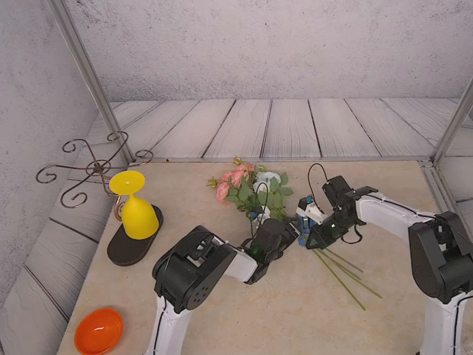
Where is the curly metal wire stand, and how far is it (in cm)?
(117, 140), 117.6 cm
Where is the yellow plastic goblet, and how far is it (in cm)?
(140, 223), 78.3 cm
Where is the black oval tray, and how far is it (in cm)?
(120, 249), 97.3 cm
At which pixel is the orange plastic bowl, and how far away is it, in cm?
(98, 331), 81.7 cm
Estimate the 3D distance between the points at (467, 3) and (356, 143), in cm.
53.1
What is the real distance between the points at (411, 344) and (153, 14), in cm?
109.5
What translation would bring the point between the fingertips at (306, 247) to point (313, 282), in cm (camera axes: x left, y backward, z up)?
-1.9, 1.3, -9.9
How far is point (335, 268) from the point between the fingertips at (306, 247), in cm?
10.3
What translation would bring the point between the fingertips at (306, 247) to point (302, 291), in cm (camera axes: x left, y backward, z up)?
1.4, 3.8, -11.8
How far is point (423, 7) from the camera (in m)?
0.87
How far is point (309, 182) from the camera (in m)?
0.91
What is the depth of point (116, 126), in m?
1.14
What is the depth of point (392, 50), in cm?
95.7
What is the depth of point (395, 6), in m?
0.86
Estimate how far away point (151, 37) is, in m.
0.92
